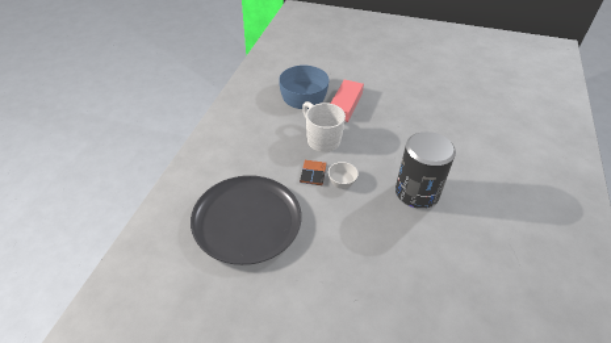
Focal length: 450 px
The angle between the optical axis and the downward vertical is 44 deg.
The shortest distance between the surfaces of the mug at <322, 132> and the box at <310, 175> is 1.2 inches.
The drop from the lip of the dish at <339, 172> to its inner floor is 0.6 inches.
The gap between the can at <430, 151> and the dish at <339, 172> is 2.6 inches.
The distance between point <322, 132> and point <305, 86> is 8.2 inches.
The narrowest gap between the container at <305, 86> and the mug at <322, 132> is 1.1 inches.
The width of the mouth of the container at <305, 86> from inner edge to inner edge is 3.9 inches.
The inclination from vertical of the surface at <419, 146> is 89 deg.
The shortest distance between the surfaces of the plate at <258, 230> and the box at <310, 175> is 1.3 inches.
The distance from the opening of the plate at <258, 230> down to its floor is 0.5 inches.
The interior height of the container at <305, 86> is 1.5 inches.
